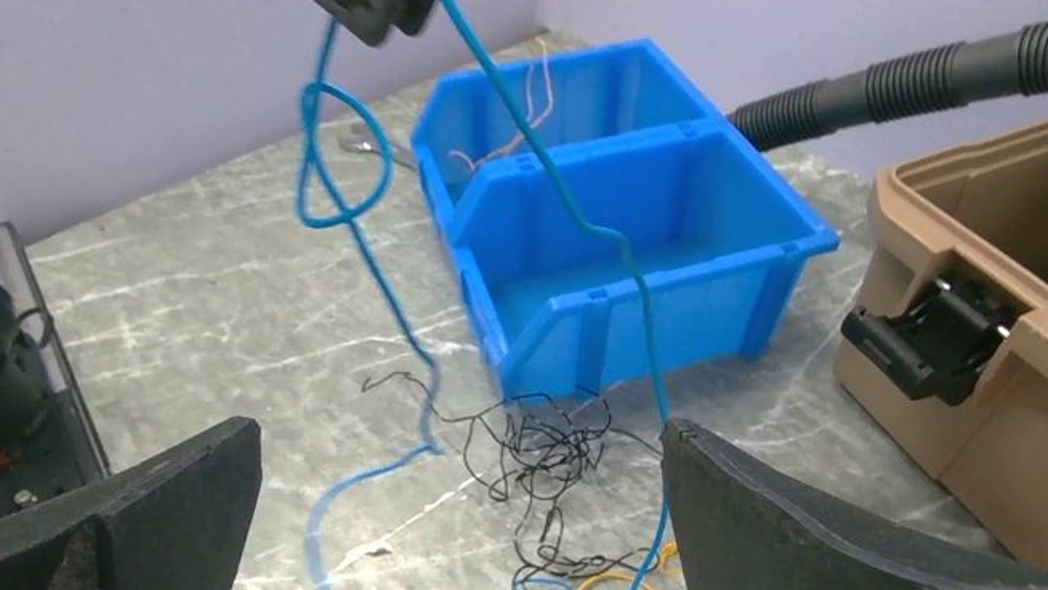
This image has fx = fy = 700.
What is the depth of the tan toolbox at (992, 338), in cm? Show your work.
Actual size: about 23.5 cm
Edges: (992, 140), (992, 533)
Size in the image = 533 - 140 = 393 px
Distance from the camera = focal length * actual size / size in the image = 700 * 23.5 / 393 = 41.9 cm
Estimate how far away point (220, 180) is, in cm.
75.6
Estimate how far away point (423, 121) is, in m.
0.64
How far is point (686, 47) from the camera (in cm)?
79.1
